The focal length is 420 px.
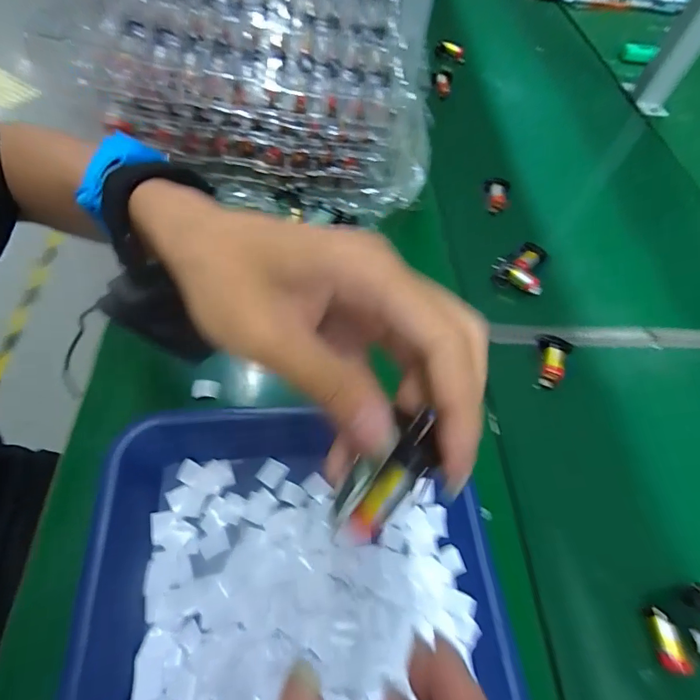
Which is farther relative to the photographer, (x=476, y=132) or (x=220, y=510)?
(x=476, y=132)

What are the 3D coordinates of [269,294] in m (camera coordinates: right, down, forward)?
(-0.029, -0.020, 0.150)

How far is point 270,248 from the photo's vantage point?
150mm

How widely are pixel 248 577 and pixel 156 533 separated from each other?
0.068 m

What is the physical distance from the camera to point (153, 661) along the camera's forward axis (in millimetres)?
245

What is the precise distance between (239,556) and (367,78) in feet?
1.516

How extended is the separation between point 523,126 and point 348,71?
1.741ft

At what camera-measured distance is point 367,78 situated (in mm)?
440

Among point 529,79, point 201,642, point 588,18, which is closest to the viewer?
point 201,642

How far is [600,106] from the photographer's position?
30.03 inches

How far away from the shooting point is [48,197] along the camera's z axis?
0.915ft

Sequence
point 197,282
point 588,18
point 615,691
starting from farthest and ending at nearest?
point 588,18 → point 615,691 → point 197,282

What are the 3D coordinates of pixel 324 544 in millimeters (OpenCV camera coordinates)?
(-18, 136, 293)

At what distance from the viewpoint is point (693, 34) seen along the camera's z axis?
0.636 m

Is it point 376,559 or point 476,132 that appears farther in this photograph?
point 476,132

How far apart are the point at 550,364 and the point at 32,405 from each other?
0.549 m

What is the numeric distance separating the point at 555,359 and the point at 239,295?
347 mm

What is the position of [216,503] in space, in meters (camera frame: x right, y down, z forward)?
(-0.095, 0.109, 0.298)

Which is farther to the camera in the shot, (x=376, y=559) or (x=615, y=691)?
(x=615, y=691)

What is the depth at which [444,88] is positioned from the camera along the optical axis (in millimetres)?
673

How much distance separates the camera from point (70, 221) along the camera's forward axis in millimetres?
298

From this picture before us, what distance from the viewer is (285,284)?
148 millimetres

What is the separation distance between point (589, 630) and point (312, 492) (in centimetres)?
58.6
